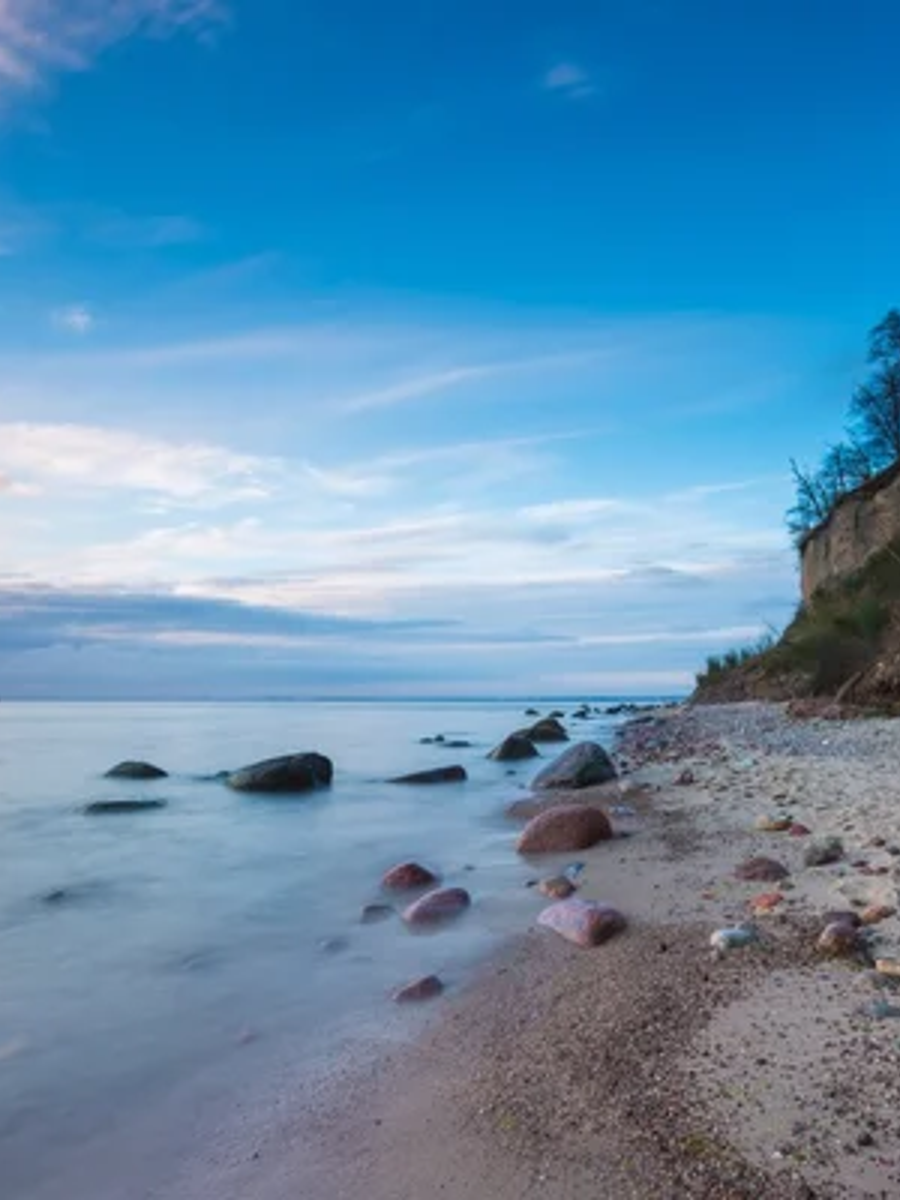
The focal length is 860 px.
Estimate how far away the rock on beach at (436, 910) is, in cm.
472.1
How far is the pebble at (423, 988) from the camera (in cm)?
346.5
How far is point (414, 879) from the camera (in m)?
5.703
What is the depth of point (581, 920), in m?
3.900
